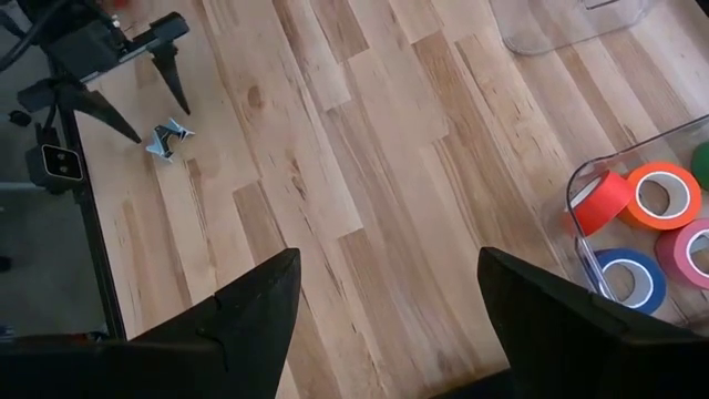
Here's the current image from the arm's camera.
Euclidean distance, fingertips → the orange tape roll located at [663, 173]? Round it. Don't use digits.
Answer: thirty-four centimetres
